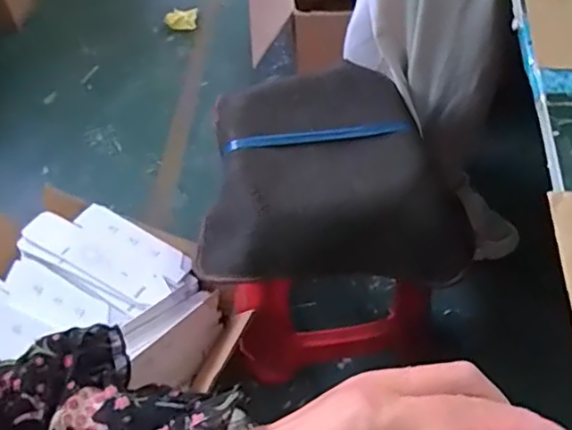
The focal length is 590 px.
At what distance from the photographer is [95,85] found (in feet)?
5.62

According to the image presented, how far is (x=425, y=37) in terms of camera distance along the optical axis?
864mm

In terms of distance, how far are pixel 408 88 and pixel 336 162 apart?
216 mm

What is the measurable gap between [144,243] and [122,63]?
2.903 ft

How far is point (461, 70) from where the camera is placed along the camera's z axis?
0.89 m

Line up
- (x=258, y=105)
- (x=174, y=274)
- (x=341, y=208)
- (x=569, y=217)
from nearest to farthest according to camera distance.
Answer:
(x=569, y=217) < (x=341, y=208) < (x=258, y=105) < (x=174, y=274)

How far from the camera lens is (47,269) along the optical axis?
1017 mm

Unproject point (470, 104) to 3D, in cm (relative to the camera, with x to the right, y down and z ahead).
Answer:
(31.3, -18.8, 97.7)

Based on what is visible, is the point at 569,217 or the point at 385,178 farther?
the point at 385,178

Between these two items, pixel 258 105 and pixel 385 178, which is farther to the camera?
pixel 258 105

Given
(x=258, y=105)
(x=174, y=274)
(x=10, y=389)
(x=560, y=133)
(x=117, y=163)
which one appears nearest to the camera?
(x=10, y=389)

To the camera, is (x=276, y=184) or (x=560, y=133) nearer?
(x=560, y=133)

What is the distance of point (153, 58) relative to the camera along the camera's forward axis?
172.6 centimetres

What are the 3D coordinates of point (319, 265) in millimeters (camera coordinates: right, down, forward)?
(49, 70, 833)

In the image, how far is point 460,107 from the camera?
97.8cm

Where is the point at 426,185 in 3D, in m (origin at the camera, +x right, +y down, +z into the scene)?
(0.200, -0.042, 0.824)

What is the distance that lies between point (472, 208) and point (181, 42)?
1.05 meters

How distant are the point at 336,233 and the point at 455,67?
0.32 m

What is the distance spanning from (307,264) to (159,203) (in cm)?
74.2

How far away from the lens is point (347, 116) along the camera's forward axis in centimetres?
94.4

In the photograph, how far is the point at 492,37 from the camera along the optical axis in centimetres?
83.0

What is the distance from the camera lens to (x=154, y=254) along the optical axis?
104.6 cm

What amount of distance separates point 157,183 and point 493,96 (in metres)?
0.86
